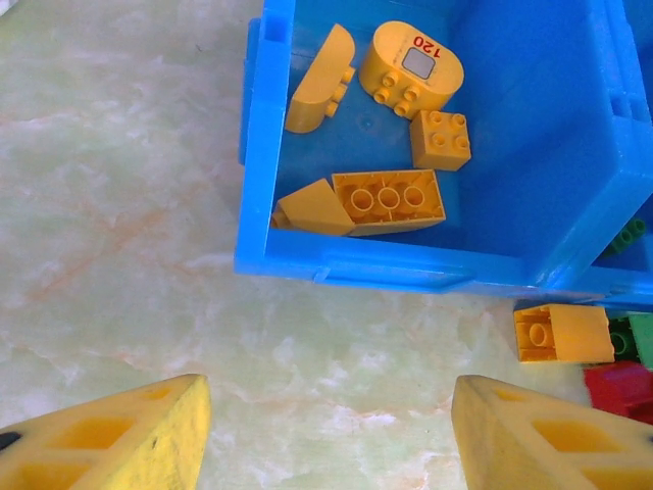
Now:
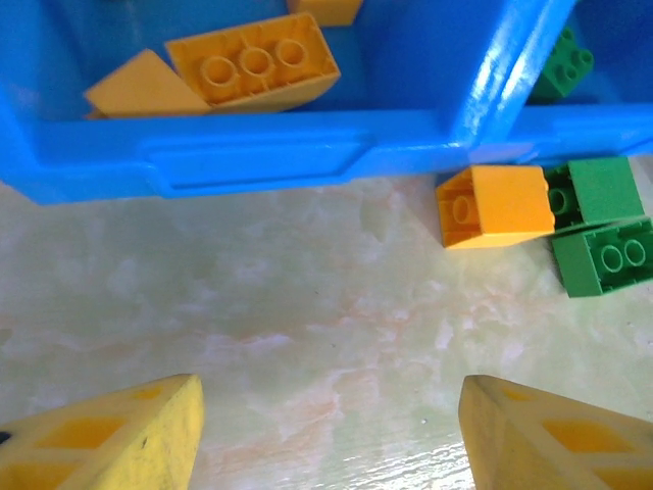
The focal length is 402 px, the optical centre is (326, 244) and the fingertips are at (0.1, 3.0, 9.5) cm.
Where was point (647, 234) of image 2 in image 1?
out of view
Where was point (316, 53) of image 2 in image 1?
[431, 200]
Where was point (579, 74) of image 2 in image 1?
[632, 237]
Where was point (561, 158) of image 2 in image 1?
[620, 308]
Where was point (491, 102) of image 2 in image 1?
[565, 262]
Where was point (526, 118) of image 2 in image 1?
[591, 275]
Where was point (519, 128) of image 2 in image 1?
[585, 281]
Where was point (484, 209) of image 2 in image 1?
[558, 338]
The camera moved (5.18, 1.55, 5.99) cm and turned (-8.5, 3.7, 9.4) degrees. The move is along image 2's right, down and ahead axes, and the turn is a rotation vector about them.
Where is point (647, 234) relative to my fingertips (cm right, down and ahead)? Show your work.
Same point in image 1: out of view, so can't triangulate
Depth by eye ≈ 20.9 cm
Right of the camera ≈ 16.9 cm
Down from the camera ≈ -0.5 cm
From the fingertips = (right, down, depth) - fingertips = (16.9, -0.5, 20.9) - (0.1, 3.0, 9.5) = (16.8, -3.5, 11.4) cm
Between the fingers? no
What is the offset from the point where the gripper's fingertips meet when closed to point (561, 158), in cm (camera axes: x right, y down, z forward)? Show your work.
Same point in image 1: (620, 308)
Lens distortion: small
With the camera's turn undone = (620, 308) rotated by (8.5, -3.7, -9.4) degrees = (582, 202)
Parallax in y = 202 - 158 = 44 px
Pixels from centre = 202 - 244 = -42 px
Depth = (focal length * move down - pixels from centre * move ahead) / parallax = (402 * 1.55 - (-42) * 5.99) / 44 = (623.1 - (-251.58)) / 44 = 874.68 / 44 = 19.9 cm
Right of the camera ≈ 11.8 cm
Down from the camera ≈ -4.3 cm
From the fingertips = (right, down, depth) - fingertips = (11.8, -4.3, 19.9) - (0.1, 3.0, 9.5) = (11.7, -7.3, 10.4) cm
Between the fingers? no
